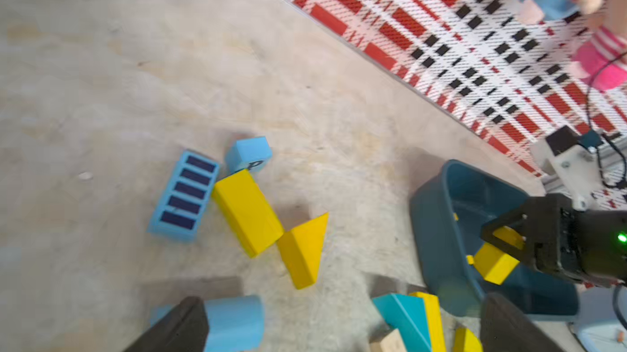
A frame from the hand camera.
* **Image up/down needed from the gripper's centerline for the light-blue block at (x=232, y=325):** down
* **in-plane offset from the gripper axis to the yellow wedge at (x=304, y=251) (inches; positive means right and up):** [-1.1, -3.5]
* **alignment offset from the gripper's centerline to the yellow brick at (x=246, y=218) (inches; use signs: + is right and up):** [-2.9, -2.6]
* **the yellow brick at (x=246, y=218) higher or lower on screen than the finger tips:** higher
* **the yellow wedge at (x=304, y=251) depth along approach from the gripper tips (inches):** 4.3
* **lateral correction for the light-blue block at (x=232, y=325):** left
